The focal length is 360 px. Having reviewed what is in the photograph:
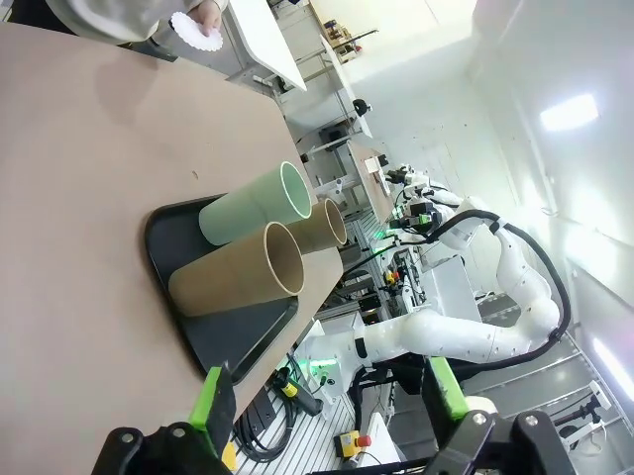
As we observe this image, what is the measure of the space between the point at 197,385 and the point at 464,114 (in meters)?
5.680

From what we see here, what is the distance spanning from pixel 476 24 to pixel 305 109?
7.672ft

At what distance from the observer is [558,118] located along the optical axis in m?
2.600

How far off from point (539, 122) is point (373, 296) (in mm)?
2611

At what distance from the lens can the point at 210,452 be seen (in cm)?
8.6

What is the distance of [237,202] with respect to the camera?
0.492 meters

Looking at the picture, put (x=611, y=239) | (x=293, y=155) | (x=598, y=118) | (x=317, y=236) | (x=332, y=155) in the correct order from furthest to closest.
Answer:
(x=332, y=155)
(x=611, y=239)
(x=598, y=118)
(x=293, y=155)
(x=317, y=236)

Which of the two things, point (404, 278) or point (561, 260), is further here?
point (561, 260)

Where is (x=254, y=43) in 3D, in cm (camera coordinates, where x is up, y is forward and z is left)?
(70.7, 113.1, 21.6)

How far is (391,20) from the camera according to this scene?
4633 millimetres

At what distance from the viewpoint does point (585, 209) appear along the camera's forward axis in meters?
2.696

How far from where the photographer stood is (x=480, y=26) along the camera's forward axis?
3.380m

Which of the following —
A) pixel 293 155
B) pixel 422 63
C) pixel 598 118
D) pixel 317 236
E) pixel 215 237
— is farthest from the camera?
pixel 422 63

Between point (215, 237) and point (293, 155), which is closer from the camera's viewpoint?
point (215, 237)

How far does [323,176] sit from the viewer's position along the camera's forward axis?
14.899 ft

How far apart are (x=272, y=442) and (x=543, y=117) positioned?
366.3 centimetres

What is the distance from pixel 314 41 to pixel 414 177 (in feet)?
8.600

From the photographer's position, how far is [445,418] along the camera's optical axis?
0.100 meters

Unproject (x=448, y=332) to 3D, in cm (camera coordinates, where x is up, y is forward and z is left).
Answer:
(-22.9, 84.3, -33.7)

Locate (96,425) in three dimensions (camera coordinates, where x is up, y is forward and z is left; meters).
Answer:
(-0.176, 0.266, 0.209)

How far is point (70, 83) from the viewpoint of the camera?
0.352 metres

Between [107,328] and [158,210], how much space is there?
172mm

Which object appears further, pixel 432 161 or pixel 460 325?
pixel 432 161
